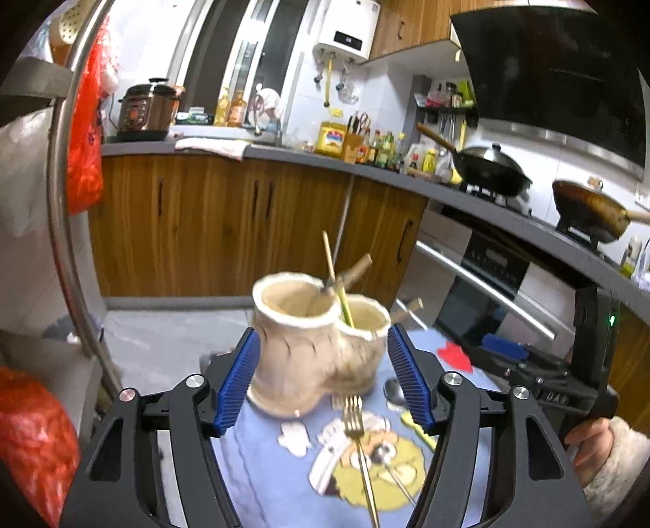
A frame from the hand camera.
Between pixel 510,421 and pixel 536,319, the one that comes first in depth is pixel 510,421.
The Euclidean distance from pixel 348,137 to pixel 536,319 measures 136.5 cm.
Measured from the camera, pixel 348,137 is 136.7 cm away.
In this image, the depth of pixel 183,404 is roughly 6.3 cm.
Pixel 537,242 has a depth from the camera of 39.0 cm.
